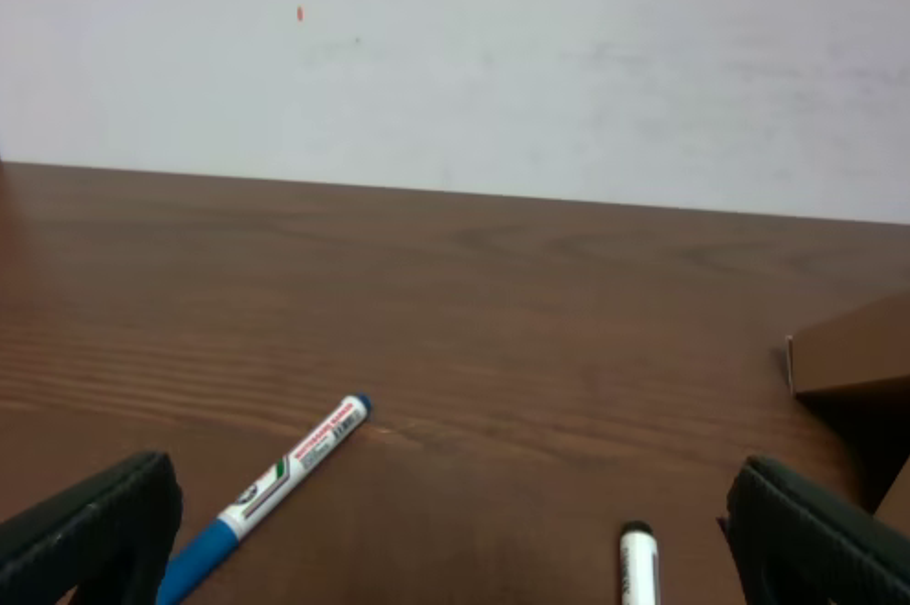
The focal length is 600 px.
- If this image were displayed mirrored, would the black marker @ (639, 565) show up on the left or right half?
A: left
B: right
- A: left
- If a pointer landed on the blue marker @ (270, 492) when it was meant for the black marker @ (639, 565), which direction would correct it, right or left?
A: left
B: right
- B: right
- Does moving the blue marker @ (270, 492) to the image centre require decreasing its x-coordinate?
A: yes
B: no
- B: no
